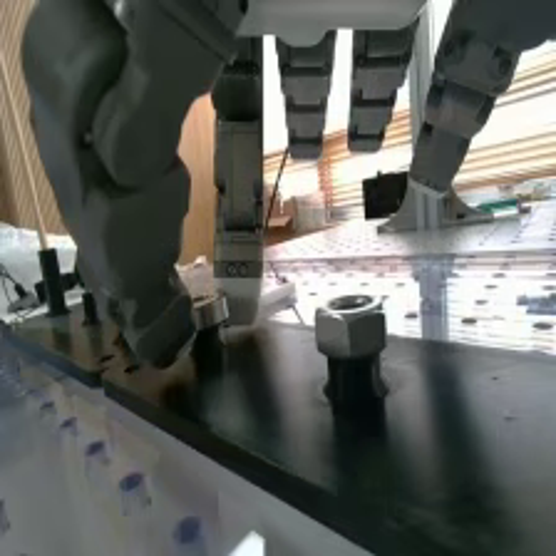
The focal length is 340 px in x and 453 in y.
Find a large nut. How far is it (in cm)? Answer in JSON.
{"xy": [351, 326], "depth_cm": 8.5}
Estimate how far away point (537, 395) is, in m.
0.08
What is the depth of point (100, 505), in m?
0.08
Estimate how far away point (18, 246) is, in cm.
85.1
